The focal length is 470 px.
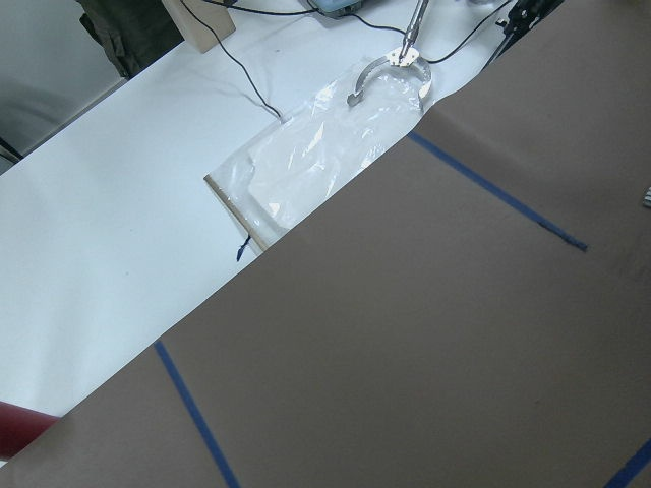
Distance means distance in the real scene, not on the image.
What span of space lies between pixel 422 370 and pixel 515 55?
43.9 centimetres

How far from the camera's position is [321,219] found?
58.0 centimetres

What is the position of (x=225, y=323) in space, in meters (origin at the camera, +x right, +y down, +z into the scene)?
(-0.116, 0.089, 0.546)

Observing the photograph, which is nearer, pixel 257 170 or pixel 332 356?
pixel 332 356

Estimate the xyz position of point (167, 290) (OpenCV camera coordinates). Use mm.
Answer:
(-243, 67, 725)

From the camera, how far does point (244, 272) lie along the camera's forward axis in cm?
57.3

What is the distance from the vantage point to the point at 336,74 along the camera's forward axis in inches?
34.21

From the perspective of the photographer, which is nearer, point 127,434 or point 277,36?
point 127,434

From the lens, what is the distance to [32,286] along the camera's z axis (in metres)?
0.811

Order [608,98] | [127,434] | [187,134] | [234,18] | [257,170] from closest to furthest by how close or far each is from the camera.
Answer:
[127,434]
[608,98]
[257,170]
[187,134]
[234,18]

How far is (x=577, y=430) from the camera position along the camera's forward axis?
398 mm

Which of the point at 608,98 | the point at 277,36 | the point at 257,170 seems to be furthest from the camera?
the point at 277,36

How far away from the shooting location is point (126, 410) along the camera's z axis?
526 millimetres

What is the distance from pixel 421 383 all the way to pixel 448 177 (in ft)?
0.802

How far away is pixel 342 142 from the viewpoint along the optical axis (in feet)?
2.541

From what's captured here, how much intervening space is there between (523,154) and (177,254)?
52.4 cm

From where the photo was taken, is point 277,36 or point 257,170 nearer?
point 257,170

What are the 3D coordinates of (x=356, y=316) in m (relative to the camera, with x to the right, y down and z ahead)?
(0.032, 0.075, 0.505)

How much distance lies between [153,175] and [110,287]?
0.226 m

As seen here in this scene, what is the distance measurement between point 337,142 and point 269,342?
1.266ft

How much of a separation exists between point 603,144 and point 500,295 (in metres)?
0.216

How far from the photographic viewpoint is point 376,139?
2.484 ft

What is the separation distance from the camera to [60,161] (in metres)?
0.968
